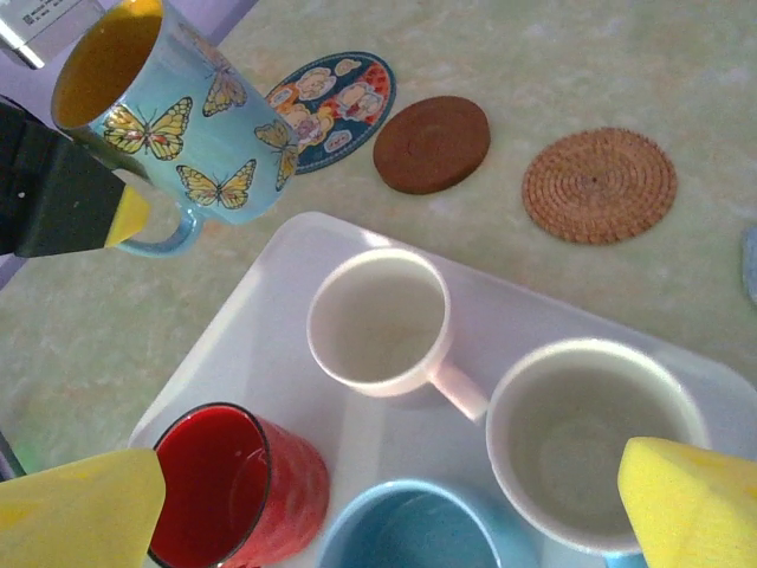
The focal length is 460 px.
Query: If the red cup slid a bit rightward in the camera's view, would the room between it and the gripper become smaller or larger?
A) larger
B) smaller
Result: B
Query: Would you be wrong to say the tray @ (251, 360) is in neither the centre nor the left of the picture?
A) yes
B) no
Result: A
